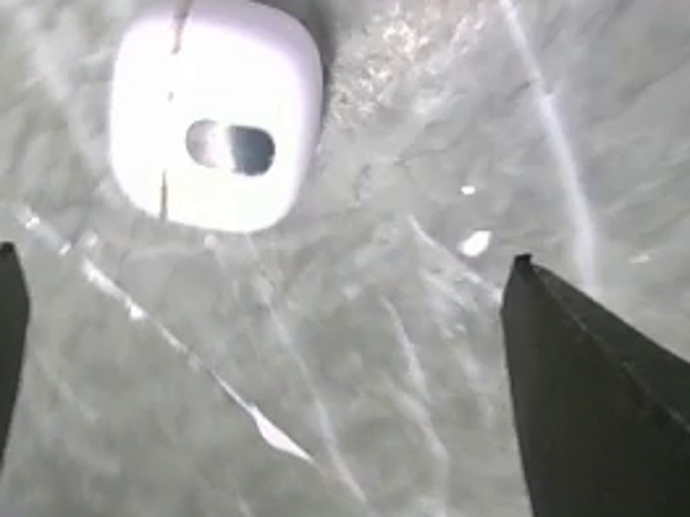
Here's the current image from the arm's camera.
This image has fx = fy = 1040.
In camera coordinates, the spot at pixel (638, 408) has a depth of 9.4 cm.
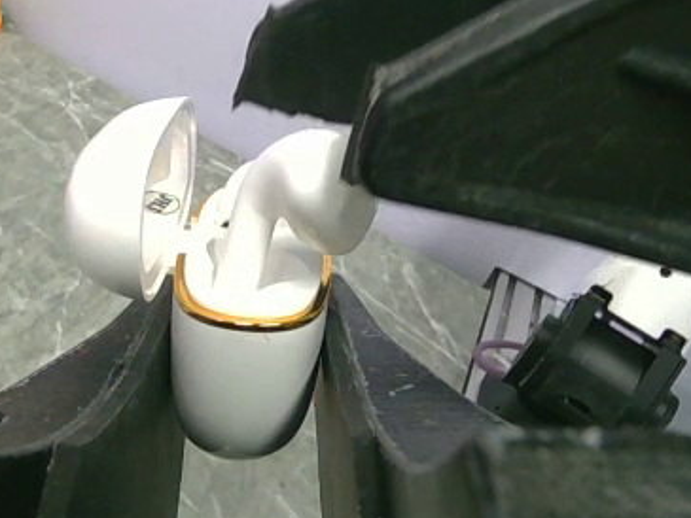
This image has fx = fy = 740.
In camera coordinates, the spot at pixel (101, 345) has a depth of 10.1 cm.
